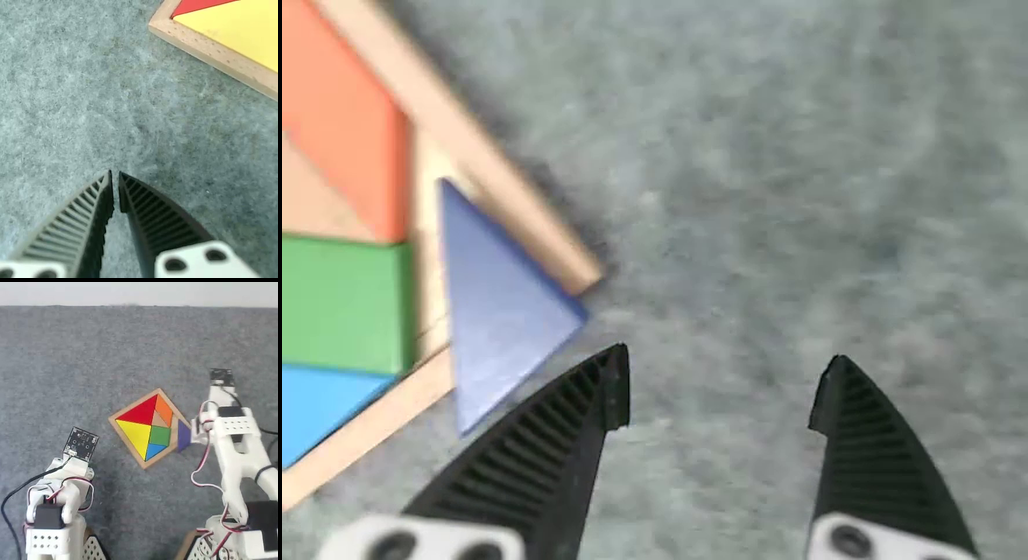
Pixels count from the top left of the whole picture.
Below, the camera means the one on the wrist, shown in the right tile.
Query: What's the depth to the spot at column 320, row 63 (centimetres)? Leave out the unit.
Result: 12.6
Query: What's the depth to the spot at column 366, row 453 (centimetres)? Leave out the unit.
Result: 16.1
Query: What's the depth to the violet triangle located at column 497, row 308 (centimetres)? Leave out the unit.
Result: 13.2
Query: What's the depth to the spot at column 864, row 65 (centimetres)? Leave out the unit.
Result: 12.9
